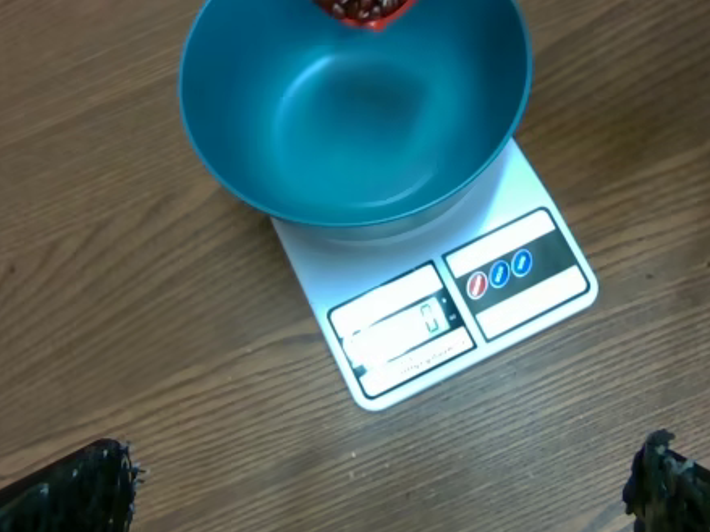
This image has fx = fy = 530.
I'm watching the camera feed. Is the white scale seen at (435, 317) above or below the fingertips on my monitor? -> In the shot, the white scale seen at (435, 317) is above the fingertips.
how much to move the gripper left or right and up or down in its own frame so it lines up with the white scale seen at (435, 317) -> The gripper should go 27 mm to the right and 73 mm down.
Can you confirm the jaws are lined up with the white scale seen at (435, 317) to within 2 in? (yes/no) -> No
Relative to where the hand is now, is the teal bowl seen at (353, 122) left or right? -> The teal bowl seen at (353, 122)? left.
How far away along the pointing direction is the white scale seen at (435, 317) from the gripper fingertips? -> I'd say 186 mm.
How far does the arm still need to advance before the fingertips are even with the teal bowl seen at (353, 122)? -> 247 mm.
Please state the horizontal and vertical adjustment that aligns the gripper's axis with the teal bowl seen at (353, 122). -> The in-plane displacement from the gripper axis to the teal bowl seen at (353, 122) amounts to 20 mm to the left and 23 mm up.
